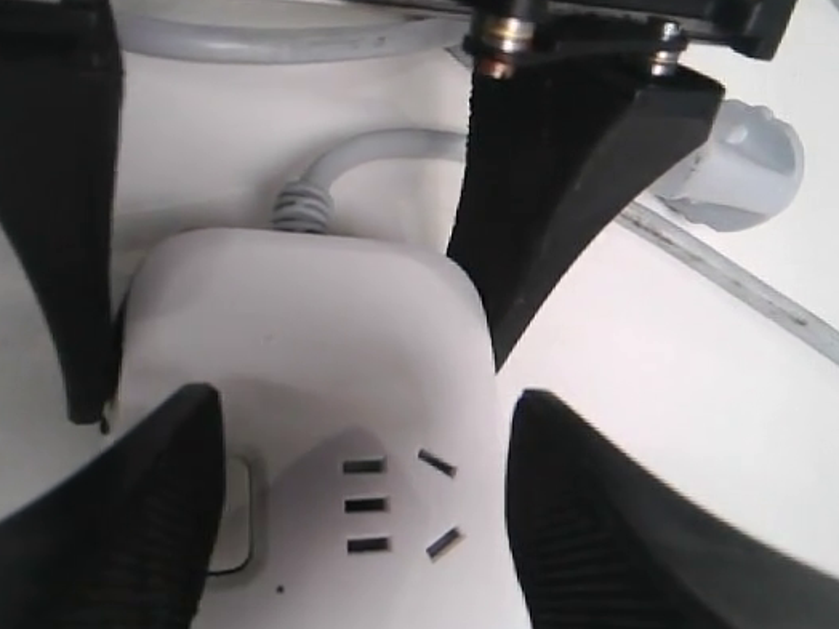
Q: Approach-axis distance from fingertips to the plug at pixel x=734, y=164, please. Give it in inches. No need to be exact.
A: 4 in
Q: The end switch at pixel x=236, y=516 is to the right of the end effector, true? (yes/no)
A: no
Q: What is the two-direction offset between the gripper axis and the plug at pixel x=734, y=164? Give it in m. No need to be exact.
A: 0.09 m right, then 0.03 m up
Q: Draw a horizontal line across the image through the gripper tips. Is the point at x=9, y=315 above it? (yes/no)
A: yes
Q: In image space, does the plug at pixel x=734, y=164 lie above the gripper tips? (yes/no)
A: yes
